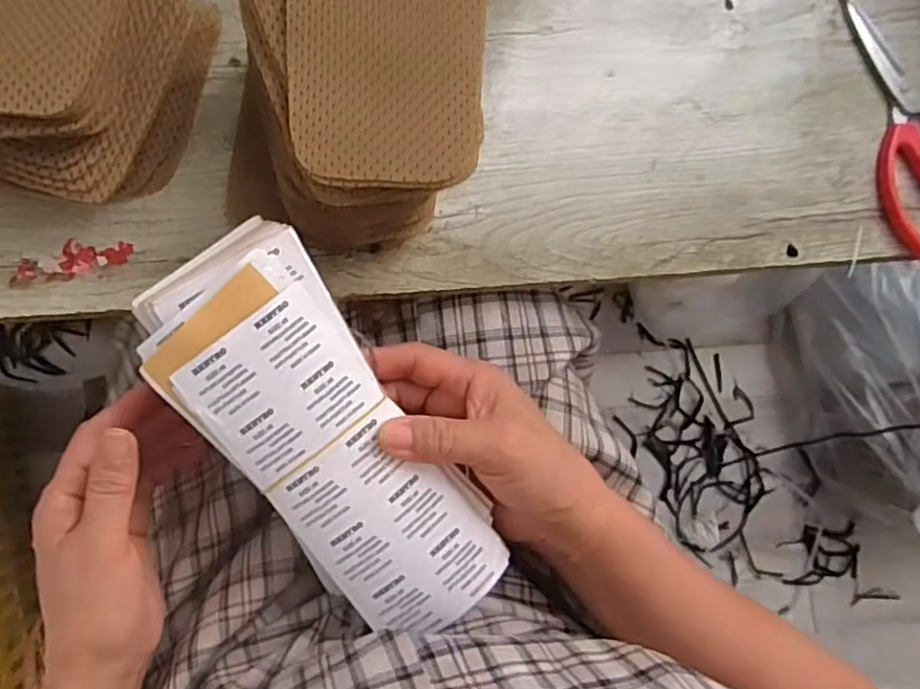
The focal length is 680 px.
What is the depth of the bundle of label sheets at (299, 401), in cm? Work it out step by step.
Opposite edges: (189, 260), (450, 624)
Actual span ~ 21.6 cm
Span in pixels = sqrt((450 - 189)**2 + (624 - 260)**2) = 448 px
Depth = focal length * actual span / span in pixels = 680 * 21.6 / 448 = 32.8 cm
